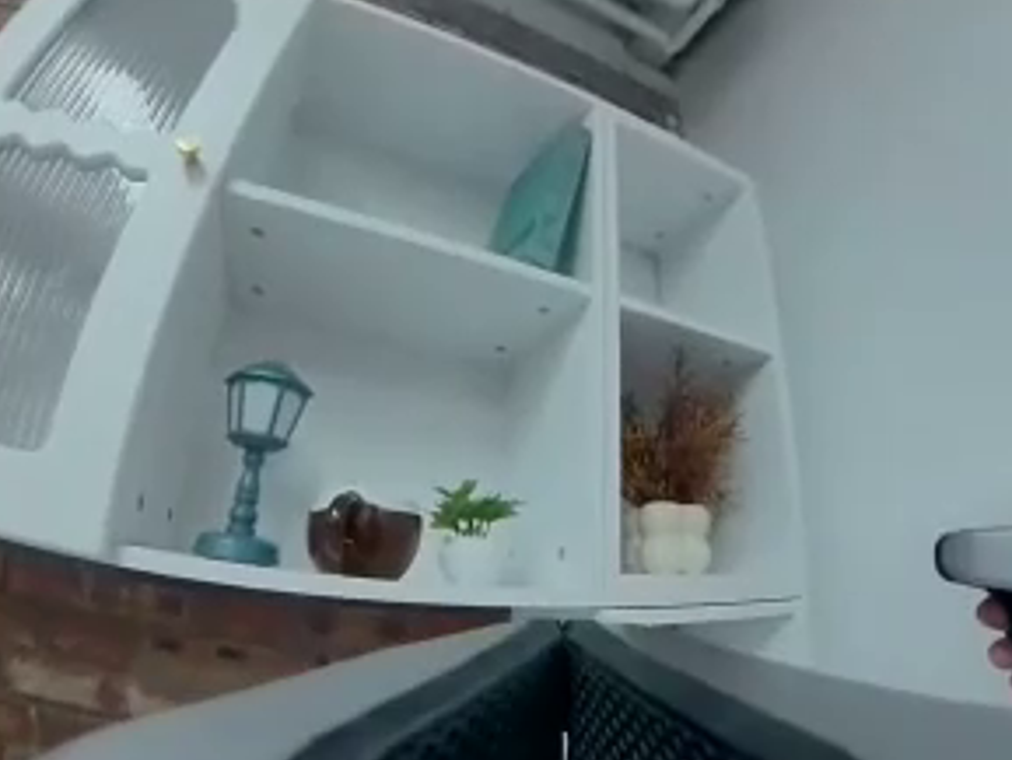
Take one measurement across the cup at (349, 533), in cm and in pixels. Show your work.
Physical span: about 9.0 cm
Opposite edges: (310, 527), (418, 545)
Span in pixels = sqrt((418 - 310)^2 + (545 - 527)^2) = 109 px
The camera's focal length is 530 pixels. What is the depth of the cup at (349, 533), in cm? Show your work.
Distance = focal length * physical span / span in pixels = 530 * 9.0 / 109 = 43.8 cm
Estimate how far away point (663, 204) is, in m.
0.88
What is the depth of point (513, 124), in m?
0.74
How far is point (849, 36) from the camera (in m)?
0.96
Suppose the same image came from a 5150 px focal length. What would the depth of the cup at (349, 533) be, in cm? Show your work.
Distance = focal length * physical span / span in pixels = 5150 * 9.0 / 109 = 425.2 cm
